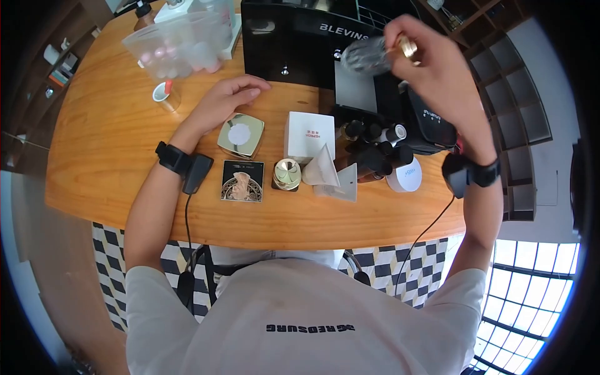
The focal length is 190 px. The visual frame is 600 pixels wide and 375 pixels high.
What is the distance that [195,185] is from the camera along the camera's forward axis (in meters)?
0.287

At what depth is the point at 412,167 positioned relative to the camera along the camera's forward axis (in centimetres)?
34.2

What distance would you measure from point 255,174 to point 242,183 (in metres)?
0.025

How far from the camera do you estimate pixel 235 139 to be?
0.929ft

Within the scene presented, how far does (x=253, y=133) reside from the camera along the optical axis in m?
0.290

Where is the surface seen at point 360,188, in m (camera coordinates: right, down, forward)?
(0.133, 0.003, 0.359)

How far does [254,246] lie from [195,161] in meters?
0.177

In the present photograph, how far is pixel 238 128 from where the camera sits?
0.938 feet

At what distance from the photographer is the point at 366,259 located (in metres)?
1.154

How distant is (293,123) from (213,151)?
154 millimetres

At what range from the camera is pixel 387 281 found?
1164 millimetres

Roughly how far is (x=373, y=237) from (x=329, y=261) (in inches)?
7.45

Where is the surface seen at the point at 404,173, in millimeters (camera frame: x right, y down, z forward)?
(225, -28, 336)

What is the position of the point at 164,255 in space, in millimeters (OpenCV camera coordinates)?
(-804, 433, 962)

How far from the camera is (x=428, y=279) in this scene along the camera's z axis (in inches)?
49.28

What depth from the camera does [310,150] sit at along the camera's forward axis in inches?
10.85
